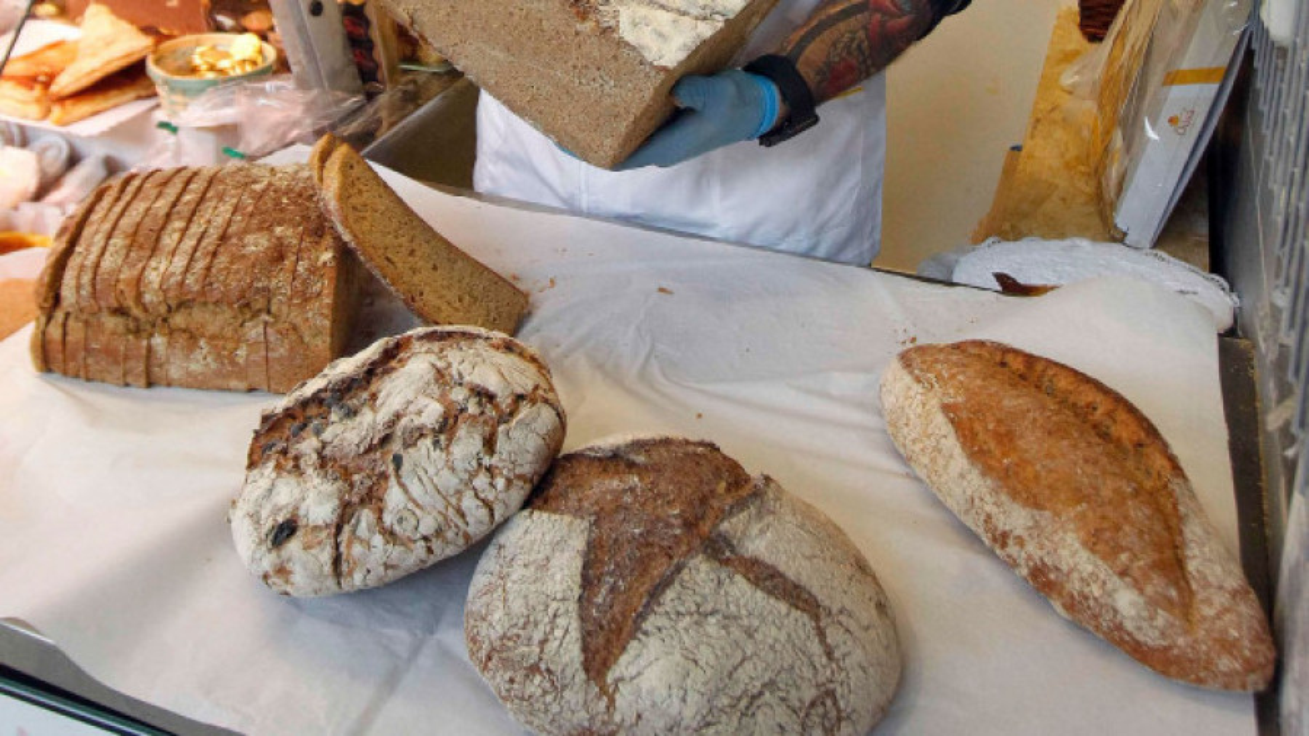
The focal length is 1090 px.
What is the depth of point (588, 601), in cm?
65.0
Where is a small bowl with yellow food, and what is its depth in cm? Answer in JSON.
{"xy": [205, 66], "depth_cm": 120.1}
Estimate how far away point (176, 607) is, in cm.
72.1
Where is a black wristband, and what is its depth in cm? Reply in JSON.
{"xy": [789, 95], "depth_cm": 94.3}
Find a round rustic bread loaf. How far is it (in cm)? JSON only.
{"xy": [396, 458], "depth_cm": 68.9}
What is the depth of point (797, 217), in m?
1.104
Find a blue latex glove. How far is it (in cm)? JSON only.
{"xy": [710, 118], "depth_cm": 90.3}
